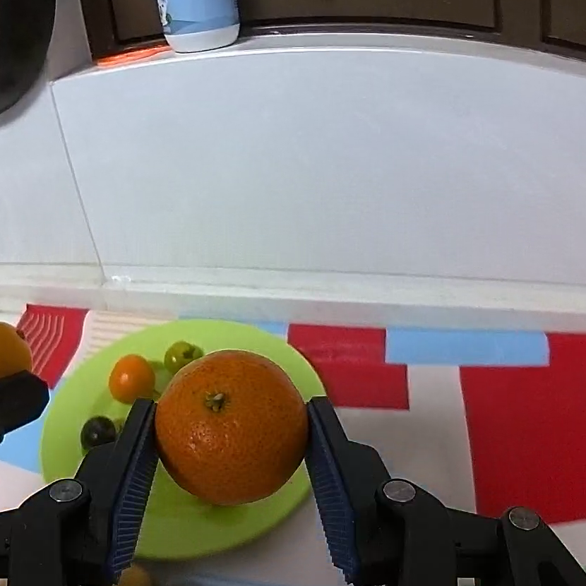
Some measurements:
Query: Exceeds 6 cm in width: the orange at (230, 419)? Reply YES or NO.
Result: NO
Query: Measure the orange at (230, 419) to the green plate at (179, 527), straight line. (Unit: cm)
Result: about 18.7 cm
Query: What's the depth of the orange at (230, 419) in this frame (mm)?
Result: about 99 mm
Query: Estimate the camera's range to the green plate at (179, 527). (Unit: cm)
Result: about 24.1 cm
